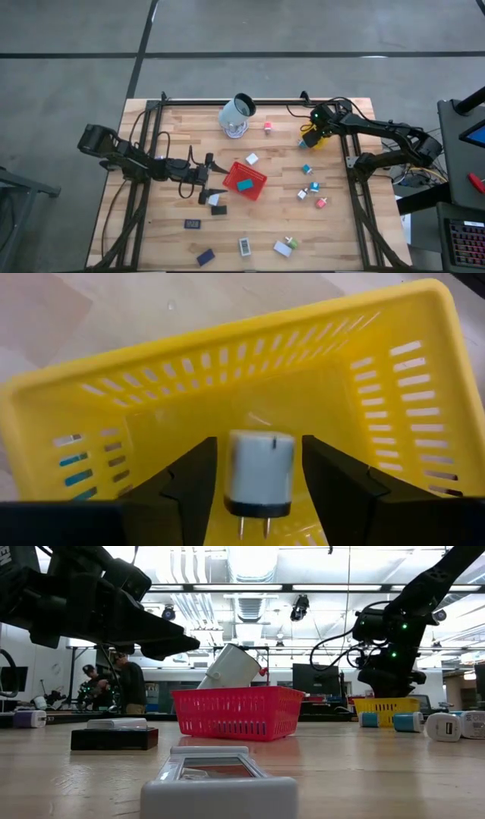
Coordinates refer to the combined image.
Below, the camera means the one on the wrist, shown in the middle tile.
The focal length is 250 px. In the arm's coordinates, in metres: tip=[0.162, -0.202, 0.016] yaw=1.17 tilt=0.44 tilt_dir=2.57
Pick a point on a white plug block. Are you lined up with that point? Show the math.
White plug block: pixel (259, 471)
Where the gripper would land: (265, 449)
Gap right in the picture ≈ -0.004 m
Gap up in the picture ≈ -0.007 m
Picture right, in the arm's axes = (cos(yaw), sin(yaw)) = (cos(1.17), sin(1.17)) = (0.390, 0.921)
Picture up, in the arm's axes = (-sin(yaw), cos(yaw)) = (-0.921, 0.390)
Move = gap right × picture right + gap up × picture up = -0.004 × (0.390, 0.921) + (-0.007) × (-0.921, 0.390) = (0.005, -0.006) m
Target = tip + move = (0.162, -0.202) + (0.005, -0.006) = (0.167, -0.208) m
Length of the move = √(0.005² + (-0.006)²) = 0.008 m
Lined up (within 0.02 m)? 0.008 < 0.02, so yes
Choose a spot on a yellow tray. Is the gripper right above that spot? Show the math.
Yellow tray: pixel (363, 379)
Where the gripper would land: (265, 449)
Gap right in the picture ≈ 0.056 m
Gap up in the picture ≈ 0.036 m
Picture right, in the arm's axes = (cos(yaw), sin(yaw)) = (cos(1.17), sin(1.17)) = (0.390, 0.921)
Picture up, in the arm's axes = (-sin(yaw), cos(yaw)) = (-0.921, 0.390)
Move = gap right × picture right + gap up × picture up = 0.056 × (0.390, 0.921) + 0.036 × (-0.921, 0.390) = (-0.011, 0.066) m
Target = tip + move = (0.162, -0.202) + (-0.011, 0.066) = (0.151, -0.136) m
Length of the move = √((-0.011)² + 0.066²) = 0.067 m
Lined up (within 0.02 m)? 0.067 ≥ 0.02, so no
